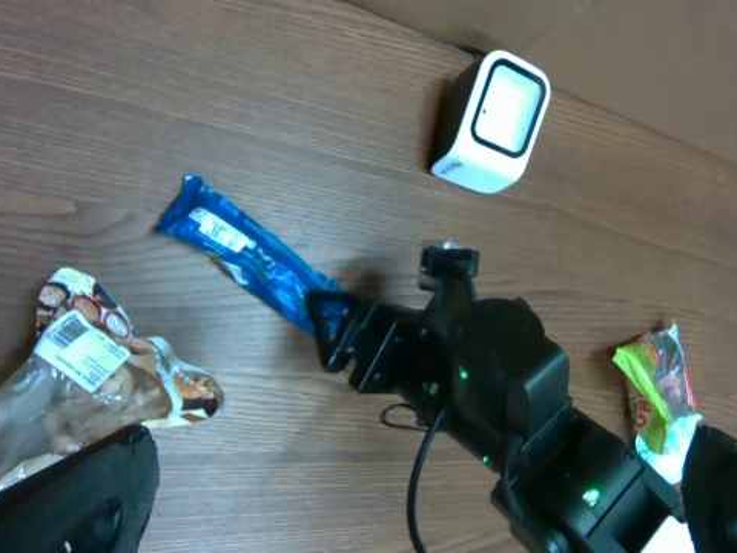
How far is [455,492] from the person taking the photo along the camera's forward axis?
52.6cm

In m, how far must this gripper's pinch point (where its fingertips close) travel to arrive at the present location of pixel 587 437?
0.251

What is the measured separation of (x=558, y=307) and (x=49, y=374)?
0.514 meters

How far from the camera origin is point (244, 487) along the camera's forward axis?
443mm

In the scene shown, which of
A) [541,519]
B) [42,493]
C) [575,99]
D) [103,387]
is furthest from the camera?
[575,99]

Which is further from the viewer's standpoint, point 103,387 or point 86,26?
point 86,26

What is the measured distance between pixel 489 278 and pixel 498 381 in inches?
11.74

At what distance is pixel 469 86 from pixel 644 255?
1.244 ft

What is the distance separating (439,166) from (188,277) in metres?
0.268

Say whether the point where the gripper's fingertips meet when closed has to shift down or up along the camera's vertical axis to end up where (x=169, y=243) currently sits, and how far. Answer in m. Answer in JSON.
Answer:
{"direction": "up", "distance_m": 0.062}

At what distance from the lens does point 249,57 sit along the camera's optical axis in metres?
0.471

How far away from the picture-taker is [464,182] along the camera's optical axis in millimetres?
542

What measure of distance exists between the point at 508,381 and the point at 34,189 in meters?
0.375

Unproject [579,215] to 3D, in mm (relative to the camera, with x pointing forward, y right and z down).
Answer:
(627, 275, -79)

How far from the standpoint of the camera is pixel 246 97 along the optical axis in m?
0.467

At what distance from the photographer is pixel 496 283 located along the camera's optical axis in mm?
566

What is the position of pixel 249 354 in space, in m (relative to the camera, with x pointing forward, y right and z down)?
(0.452, -0.104, 0.069)

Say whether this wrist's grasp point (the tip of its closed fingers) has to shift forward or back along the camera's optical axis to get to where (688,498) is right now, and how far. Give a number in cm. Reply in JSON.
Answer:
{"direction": "back", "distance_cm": 1.7}

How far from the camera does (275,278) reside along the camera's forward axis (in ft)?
1.437

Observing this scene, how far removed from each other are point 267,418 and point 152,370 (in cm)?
12.3

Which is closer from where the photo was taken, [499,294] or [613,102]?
[499,294]

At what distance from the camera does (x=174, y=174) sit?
1.440 feet

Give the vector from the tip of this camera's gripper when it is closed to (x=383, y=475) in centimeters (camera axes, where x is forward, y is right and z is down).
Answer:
(40.1, 0.8, 16.4)

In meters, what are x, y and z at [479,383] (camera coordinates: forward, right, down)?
(0.288, 0.066, 0.063)

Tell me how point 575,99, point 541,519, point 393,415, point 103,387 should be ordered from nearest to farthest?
1. point 541,519
2. point 103,387
3. point 393,415
4. point 575,99

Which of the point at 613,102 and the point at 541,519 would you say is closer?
the point at 541,519

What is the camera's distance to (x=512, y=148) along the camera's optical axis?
50.3 centimetres
